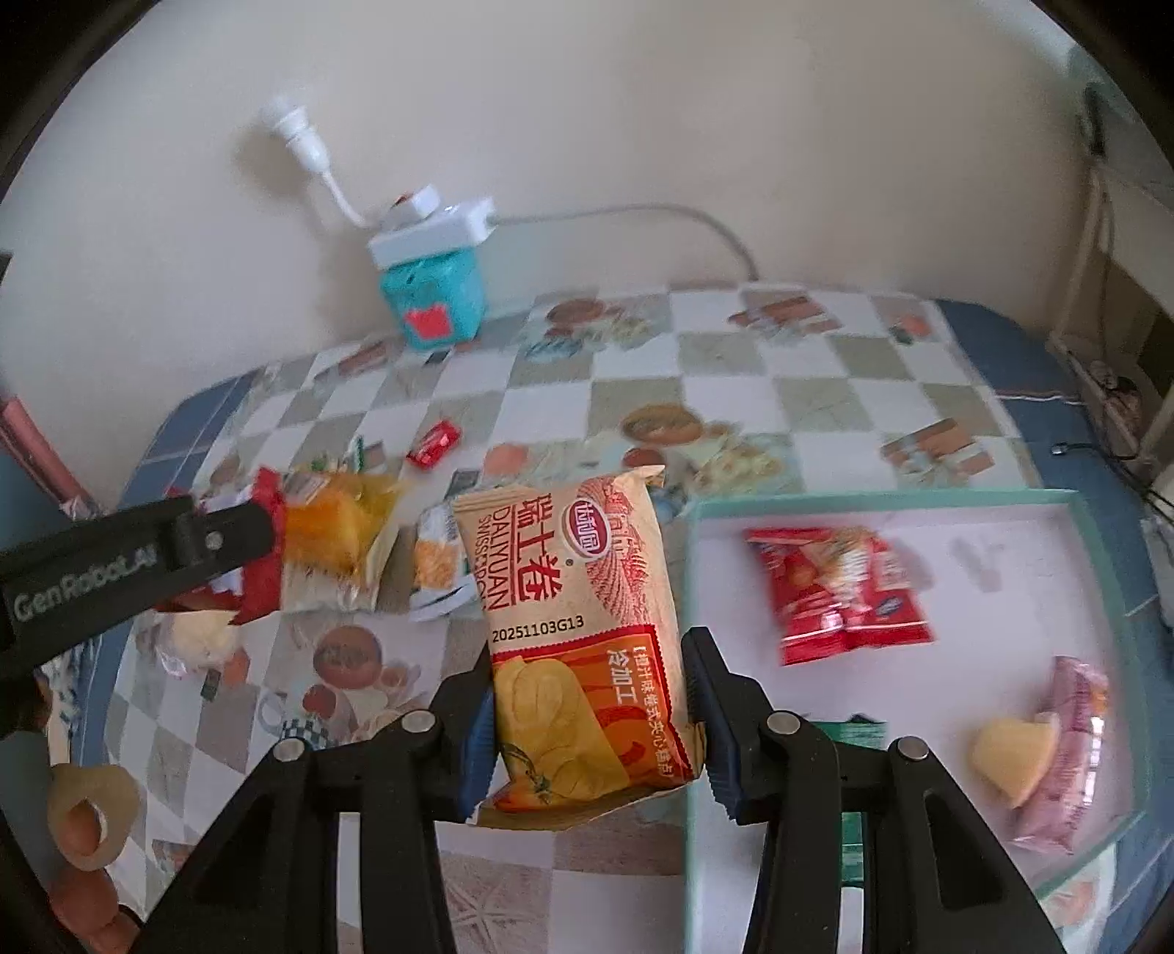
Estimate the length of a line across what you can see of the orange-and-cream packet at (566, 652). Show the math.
Physical size ≈ 4.2 cm
Edges: (492, 662), (678, 637)
Size in pixels = √((678 − 492)² + (662 − 637)²) = 188 px
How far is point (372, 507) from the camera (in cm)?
22.7
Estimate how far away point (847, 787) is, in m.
0.060
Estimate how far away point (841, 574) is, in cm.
16.9
